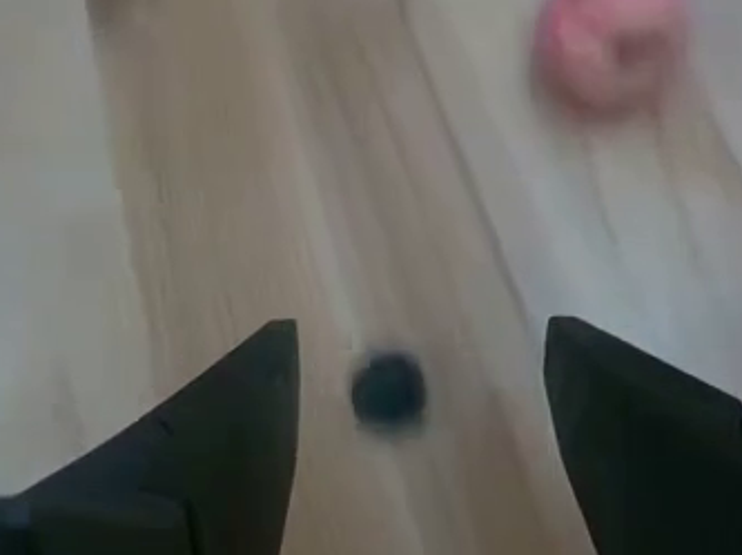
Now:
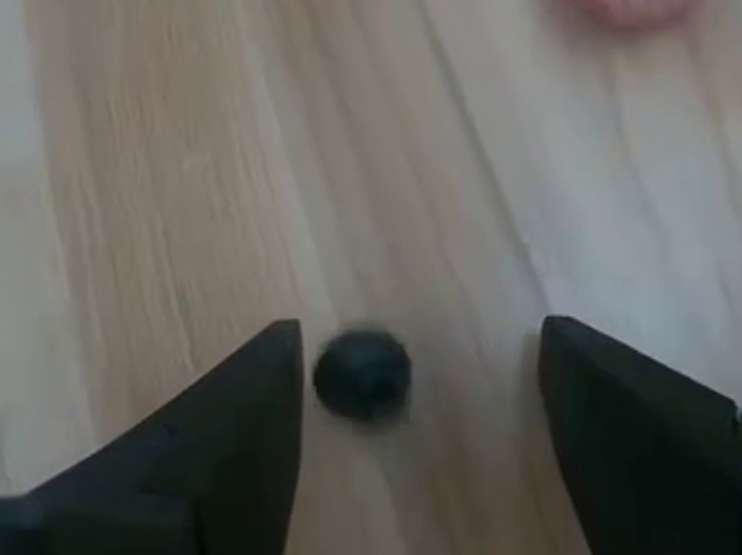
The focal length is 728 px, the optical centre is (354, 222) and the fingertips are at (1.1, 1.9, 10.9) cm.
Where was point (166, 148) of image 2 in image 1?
[220, 200]
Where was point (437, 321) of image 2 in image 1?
[444, 343]
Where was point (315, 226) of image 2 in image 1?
[342, 262]
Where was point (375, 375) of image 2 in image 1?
[396, 389]
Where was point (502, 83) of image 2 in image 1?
[499, 155]
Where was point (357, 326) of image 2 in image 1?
[378, 346]
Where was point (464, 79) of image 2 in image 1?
[468, 151]
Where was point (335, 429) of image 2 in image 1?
[363, 435]
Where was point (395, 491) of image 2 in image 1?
[412, 491]
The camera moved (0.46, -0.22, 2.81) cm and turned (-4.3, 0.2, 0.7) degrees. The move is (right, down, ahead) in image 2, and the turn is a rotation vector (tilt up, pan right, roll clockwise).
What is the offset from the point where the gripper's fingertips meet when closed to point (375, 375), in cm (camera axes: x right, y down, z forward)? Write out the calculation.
In image 1: (396, 389)
Lens distortion: small
Corrected for the turn = (396, 389) rotated by (4.3, -0.2, -0.7) degrees = (395, 332)
Shift in y = 332 - 375 = -43 px
Pixels from centre = 332 - 222 = 110 px
Depth = (focal length · move down - pixels from centre · move ahead) / shift = (728 · (-0.22) - 110 · 2.81) / (-43) = (-160.16 - 309.1) / (-43) = -469.26 / (-43) = 10.9 cm
Right of the camera = (x - centre x) · depth / focal length = (375 - 354) · 10.9 / 728 = 0.3 cm
Down from the camera = (y - centre y) · depth / focal length = (375 - 222) · 10.9 / 728 = 2.3 cm
From the fingertips = (right, down, depth) - fingertips = (0.3, 2.3, 10.9) - (1.1, 1.9, 10.9) = (-0.8, 0.4, 0.0) cm
If I closed now, would that point be between the fingertips? yes
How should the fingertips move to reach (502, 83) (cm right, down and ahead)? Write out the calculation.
In image 1: (499, 155)
Lens distortion: small
Corrected for the turn = (499, 155) rotated by (4.3, -0.2, -0.7) degrees = (497, 98)
Shift in y = 98 - 83 = 15 px
Pixels from centre = 98 - 222 = -124 px
Depth = (focal length · move down - pixels from centre · move ahead) / shift = (728 · (-0.22) - (-124) · 2.81) / 15 = (-160.16 - (-348.44)) / 15 = 188.28 / 15 = 12.6 cm
Right of the camera = (x - centre x) · depth / focal length = (502 - 354) · 12.6 / 728 = 2.6 cm
Down from the camera = (y - centre y) · depth / focal length = (83 - 222) · 12.6 / 728 = -2.4 cm
From the fingertips = (right, down, depth) - fingertips = (2.6, -2.4, 12.6) - (1.1, 1.9, 10.9) = (1.5, -4.3, 1.7) cm
If I closed now, would that point be between the fingertips? no
